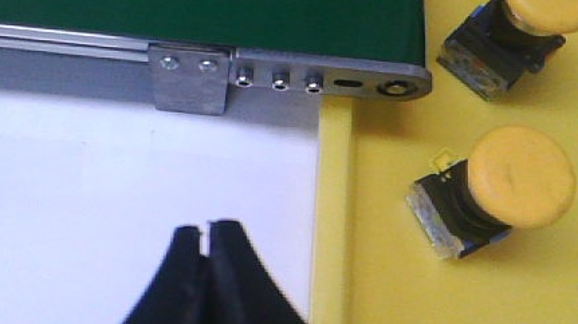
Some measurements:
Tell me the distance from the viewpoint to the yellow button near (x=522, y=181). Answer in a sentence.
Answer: The yellow button near (x=522, y=181) is at a depth of 23.7 centimetres.
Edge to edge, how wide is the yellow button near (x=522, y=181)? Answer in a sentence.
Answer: The yellow button near (x=522, y=181) is roughly 3.7 centimetres across.
